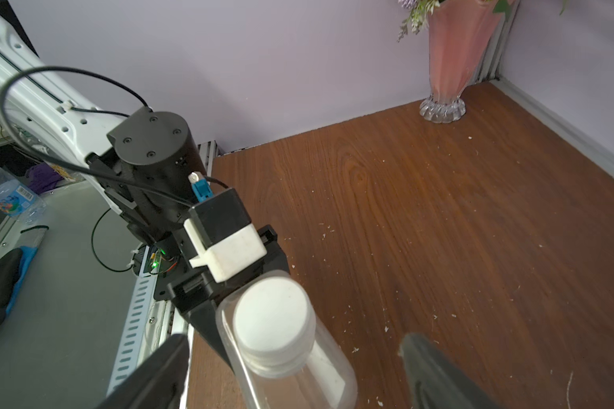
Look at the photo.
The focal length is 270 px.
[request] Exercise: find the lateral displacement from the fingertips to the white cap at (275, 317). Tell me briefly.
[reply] It's 0.5 cm left.
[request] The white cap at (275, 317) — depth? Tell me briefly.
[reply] Roughly 12.2 cm from the viewpoint.
